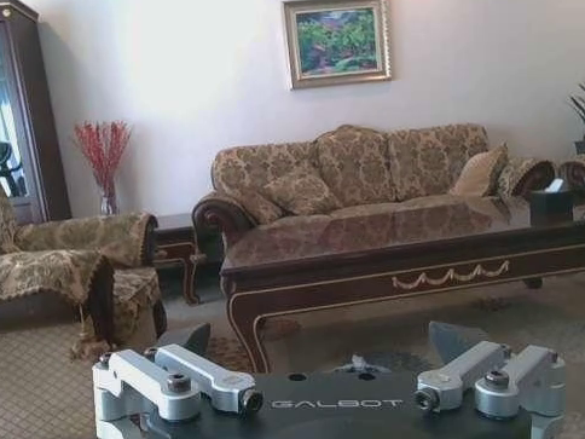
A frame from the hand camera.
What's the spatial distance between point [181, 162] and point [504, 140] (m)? 2.56
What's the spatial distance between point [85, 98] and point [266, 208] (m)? 1.70
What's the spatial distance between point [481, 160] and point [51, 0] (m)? 3.26
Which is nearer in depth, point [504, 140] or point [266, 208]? point [266, 208]
